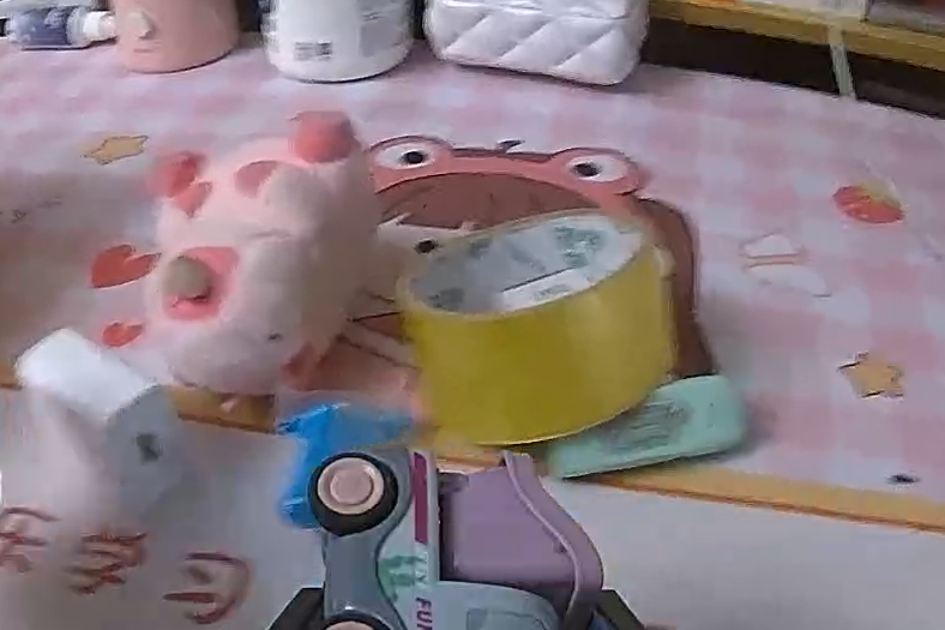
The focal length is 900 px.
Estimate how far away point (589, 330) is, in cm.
26.7
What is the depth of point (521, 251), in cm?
32.9
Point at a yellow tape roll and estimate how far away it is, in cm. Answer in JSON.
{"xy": [539, 334], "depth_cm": 26.5}
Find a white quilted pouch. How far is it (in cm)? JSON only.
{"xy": [539, 10], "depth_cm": 48.6}
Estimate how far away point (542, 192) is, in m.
0.43
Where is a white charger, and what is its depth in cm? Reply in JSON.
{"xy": [102, 406], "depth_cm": 25.9}
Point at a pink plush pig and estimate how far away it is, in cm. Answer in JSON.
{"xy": [258, 256], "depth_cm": 28.5}
